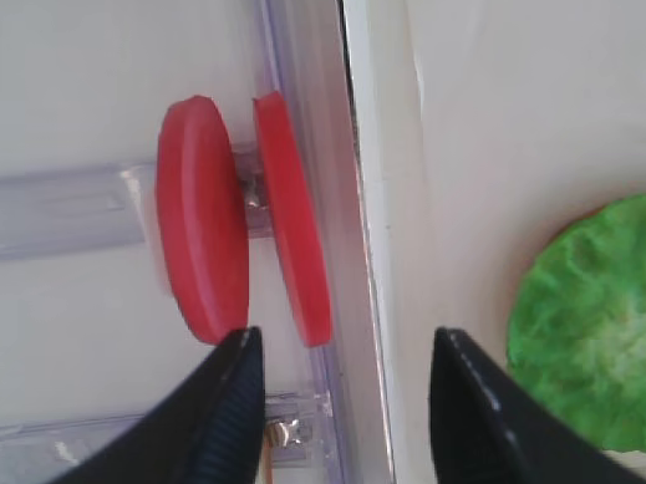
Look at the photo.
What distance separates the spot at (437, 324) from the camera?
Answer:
Around 264 mm.
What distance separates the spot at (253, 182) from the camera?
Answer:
Around 237 mm.
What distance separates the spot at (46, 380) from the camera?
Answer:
Around 277 mm.
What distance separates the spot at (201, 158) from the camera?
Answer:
Around 173 mm.
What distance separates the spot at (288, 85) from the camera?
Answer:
Around 226 mm.
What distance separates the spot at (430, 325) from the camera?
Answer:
Around 265 mm.
